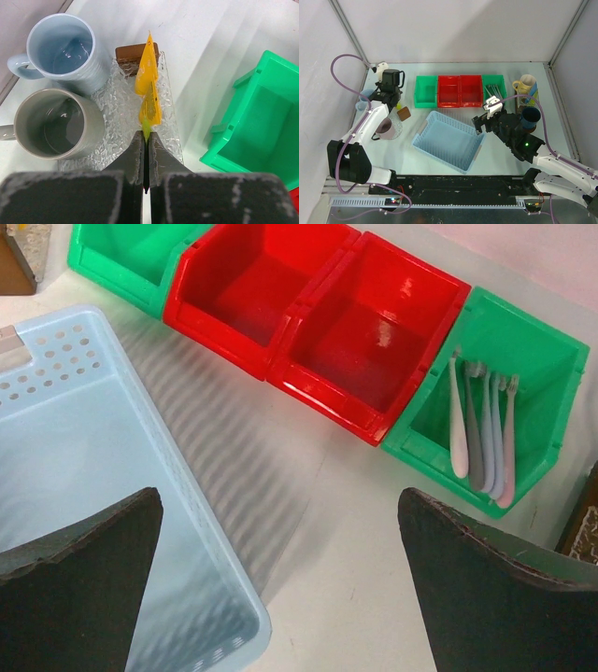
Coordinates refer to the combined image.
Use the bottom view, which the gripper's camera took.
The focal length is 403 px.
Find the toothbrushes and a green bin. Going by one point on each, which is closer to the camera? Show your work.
Toothbrushes: pixel (483, 425), depth: about 36.6 cm
Green bin: pixel (525, 364), depth: about 40.5 cm
Comparison: 36.6 < 40.5
Answer: toothbrushes
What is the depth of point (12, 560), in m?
0.081
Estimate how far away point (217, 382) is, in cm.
40.3
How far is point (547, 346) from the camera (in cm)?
38.1
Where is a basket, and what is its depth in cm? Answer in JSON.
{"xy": [67, 448], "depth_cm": 35.4}
